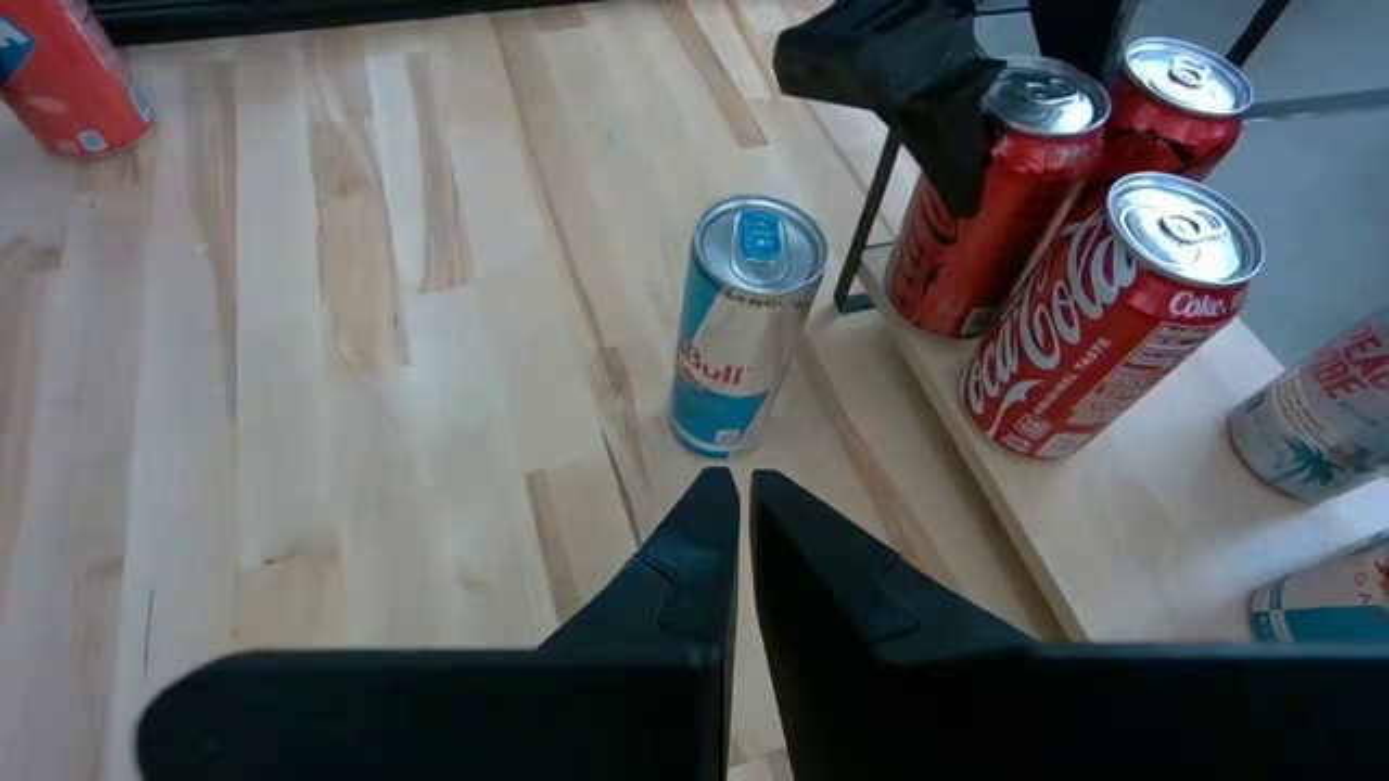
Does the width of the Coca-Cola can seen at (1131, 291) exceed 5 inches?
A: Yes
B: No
B: No
